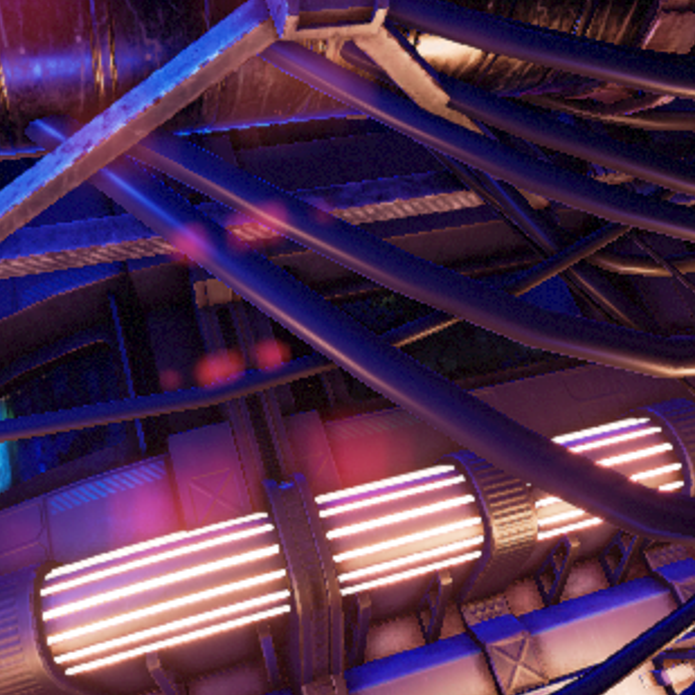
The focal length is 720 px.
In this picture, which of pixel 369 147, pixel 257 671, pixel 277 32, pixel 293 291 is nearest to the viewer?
pixel 277 32

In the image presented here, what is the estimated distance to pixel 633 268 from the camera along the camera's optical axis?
4696 mm

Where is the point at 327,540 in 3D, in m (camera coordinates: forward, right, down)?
(5.25, -0.19, 1.36)

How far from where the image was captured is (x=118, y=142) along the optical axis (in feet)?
9.39

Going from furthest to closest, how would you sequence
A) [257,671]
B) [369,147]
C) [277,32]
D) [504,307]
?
[369,147], [257,671], [504,307], [277,32]

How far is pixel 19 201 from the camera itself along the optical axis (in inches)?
118

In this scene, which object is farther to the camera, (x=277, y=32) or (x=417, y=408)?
(x=417, y=408)

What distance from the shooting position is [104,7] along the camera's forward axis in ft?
9.17

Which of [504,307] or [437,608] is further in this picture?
[437,608]

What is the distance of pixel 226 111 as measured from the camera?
3.45 meters

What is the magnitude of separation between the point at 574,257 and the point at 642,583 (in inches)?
160

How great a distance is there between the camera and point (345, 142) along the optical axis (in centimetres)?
766

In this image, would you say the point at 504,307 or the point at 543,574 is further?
the point at 543,574

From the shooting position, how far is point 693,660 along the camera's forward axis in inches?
250

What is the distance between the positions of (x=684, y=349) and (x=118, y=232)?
2.96m

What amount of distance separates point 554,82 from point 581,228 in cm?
443

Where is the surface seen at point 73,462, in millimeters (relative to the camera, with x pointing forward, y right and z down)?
(6223, -2488, 1023)

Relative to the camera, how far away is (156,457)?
221 inches

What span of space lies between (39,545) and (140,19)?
4269mm

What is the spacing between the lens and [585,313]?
838 centimetres

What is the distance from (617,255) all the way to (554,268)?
35.2 inches

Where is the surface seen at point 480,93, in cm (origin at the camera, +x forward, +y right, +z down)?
(341, 59, -119)

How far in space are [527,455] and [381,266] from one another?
1.08m
